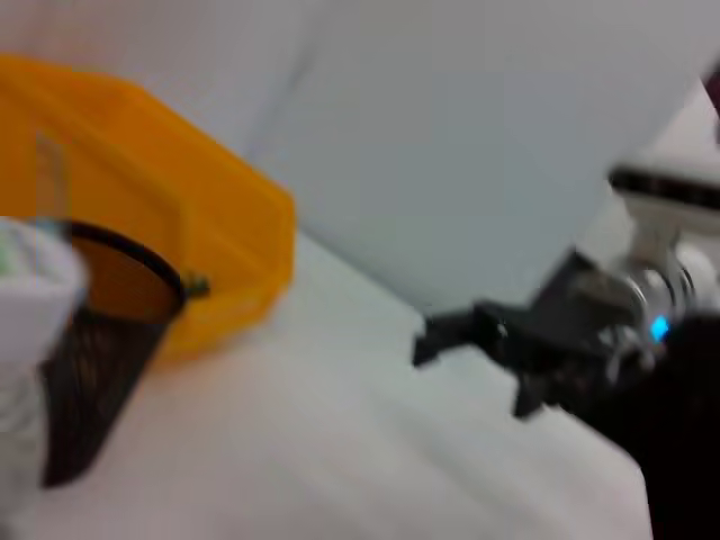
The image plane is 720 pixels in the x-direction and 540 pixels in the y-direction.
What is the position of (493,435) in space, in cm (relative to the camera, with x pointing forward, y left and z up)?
(63.6, -13.1, -15.1)

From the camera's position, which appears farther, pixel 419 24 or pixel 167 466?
pixel 419 24

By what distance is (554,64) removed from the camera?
76.0cm

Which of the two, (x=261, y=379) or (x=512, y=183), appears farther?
(x=512, y=183)

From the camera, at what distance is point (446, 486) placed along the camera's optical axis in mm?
516

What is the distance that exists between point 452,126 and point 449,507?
1.517 ft

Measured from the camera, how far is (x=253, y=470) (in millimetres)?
416

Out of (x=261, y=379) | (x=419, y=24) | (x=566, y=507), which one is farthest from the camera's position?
(x=419, y=24)

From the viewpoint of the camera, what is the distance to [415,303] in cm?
86.8

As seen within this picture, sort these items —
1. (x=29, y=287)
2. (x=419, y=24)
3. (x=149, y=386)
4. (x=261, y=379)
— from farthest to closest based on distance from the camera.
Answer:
(x=419, y=24) > (x=261, y=379) > (x=149, y=386) > (x=29, y=287)

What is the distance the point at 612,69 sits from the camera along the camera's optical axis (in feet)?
2.449

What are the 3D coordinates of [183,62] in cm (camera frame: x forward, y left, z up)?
(63.7, 15.5, 19.5)

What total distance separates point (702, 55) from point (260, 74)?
471 millimetres

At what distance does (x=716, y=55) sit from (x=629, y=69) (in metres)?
0.086

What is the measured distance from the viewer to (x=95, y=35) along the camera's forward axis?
1.716 feet

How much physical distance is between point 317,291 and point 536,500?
292 mm

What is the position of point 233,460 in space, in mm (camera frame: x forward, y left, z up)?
(415, 71, -113)

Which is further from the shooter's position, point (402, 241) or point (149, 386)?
point (402, 241)

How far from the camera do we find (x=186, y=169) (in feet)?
1.798

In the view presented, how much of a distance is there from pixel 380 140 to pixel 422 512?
484 mm

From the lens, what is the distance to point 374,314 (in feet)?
2.446

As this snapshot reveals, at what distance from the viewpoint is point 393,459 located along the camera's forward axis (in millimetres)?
510

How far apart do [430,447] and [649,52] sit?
48.7 centimetres
